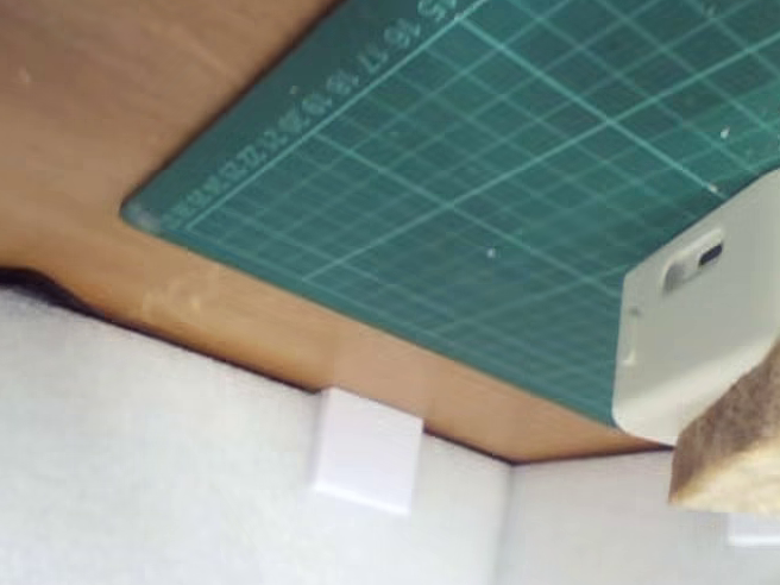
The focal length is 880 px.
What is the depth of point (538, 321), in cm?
41.3
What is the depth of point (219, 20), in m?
0.263
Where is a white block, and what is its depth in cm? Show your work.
Location: (364, 431)
Edge pixels: (356, 504), (373, 401)
Apparent span = √((373 − 356)² + (504 − 401)²) = 104 px
Physical span ≈ 6.9 cm
Depth = focal length × physical span ÷ apparent span = 880 × 6.9 ÷ 104 = 58.4 cm
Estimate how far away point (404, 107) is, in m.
0.279
